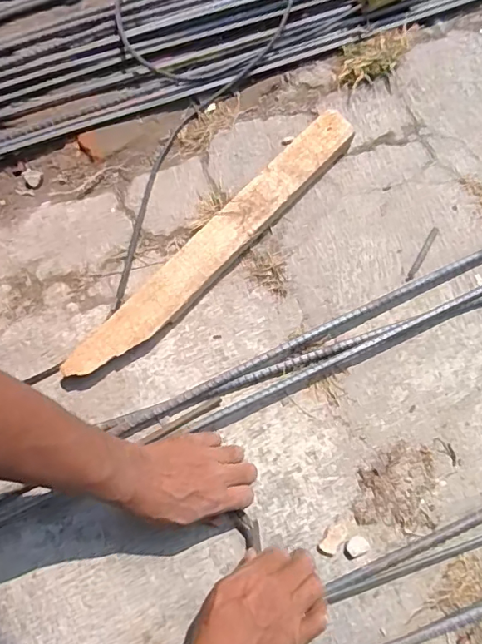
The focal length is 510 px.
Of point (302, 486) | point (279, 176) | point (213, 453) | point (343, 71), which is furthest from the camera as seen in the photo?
point (343, 71)

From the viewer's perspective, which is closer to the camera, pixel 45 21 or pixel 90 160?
pixel 90 160

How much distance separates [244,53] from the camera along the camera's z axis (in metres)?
0.794

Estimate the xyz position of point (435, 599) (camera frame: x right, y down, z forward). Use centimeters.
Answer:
(20.8, 29.6, 54.8)

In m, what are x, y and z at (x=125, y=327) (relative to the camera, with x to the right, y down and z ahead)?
(-0.138, 0.006, 0.618)

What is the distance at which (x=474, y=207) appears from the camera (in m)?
0.724

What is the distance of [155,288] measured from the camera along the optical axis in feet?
2.078

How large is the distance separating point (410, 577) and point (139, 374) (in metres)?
0.381

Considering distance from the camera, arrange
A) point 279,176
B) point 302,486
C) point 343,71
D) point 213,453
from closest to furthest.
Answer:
point 213,453, point 302,486, point 279,176, point 343,71

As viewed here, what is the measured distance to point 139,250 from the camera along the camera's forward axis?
0.688 metres

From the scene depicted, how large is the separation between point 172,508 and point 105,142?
0.519 metres

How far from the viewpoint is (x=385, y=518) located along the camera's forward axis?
575mm

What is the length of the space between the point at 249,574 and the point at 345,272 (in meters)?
0.388

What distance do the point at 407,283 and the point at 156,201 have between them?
35.7cm

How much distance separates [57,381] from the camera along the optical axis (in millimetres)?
623

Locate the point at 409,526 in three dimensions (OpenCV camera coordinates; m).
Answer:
(0.188, 0.227, 0.573)

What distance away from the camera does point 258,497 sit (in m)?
0.584

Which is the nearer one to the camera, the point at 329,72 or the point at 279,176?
the point at 279,176

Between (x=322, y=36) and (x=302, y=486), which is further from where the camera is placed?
(x=322, y=36)

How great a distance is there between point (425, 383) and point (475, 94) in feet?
1.566

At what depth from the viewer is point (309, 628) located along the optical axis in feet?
1.502

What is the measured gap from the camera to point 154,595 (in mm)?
548

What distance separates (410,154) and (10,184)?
580mm
